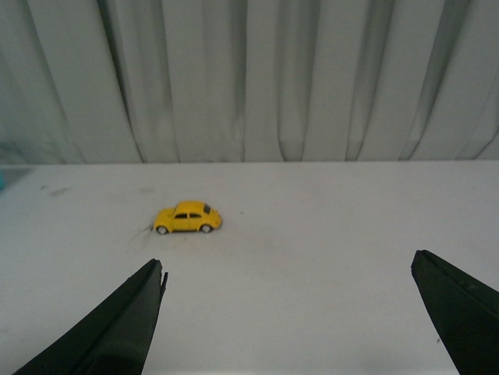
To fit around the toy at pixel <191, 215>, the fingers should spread 4.8 cm.
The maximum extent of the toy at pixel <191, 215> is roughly 10.6 cm.
